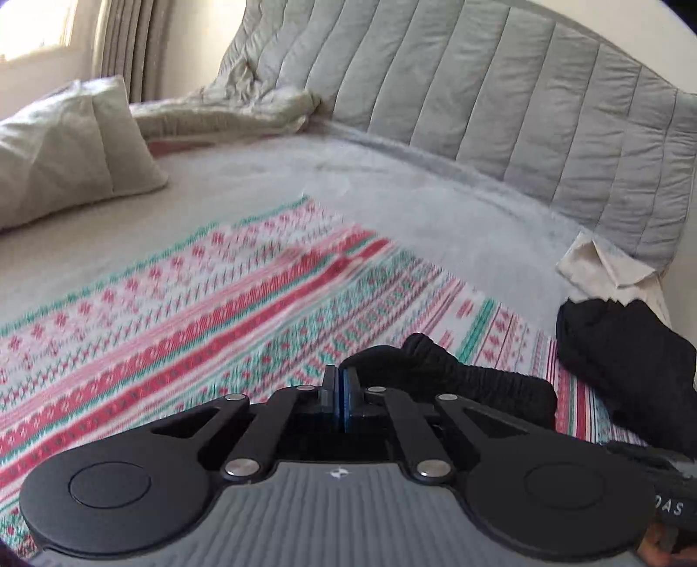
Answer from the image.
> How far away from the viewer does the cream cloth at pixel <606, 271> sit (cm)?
50.3 cm
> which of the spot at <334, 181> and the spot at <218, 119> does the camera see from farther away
the spot at <218, 119>
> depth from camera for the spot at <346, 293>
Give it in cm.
31.1 cm
